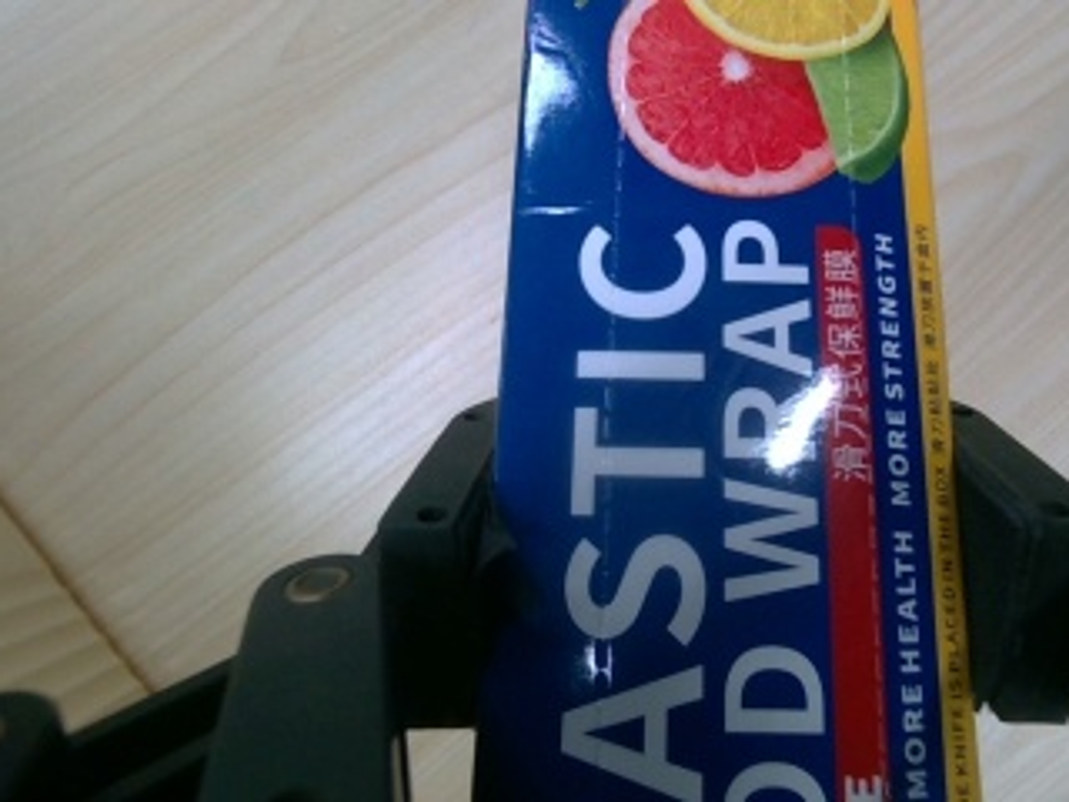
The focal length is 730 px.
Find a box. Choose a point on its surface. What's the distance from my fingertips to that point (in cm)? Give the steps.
Where the fingertips would meet: pixel (703, 449), depth ≈ 11.4 cm
Box: pixel (733, 656), depth ≈ 8.0 cm
Forward = object depth - fingertip depth = 8.0 - 11.4 = -3.4 cm
Right of the fingertips ≈ 0.1 cm
Down from the fingertips ≈ 2.1 cm
Distance = sqrt(forward^2 + right^2 + down^2) = sqrt((-3.4)^2 + 0.1^2 + 2.1^2) = 4.0 cm
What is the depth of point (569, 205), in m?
0.093
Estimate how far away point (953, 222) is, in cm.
27.0
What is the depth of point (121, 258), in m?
0.230
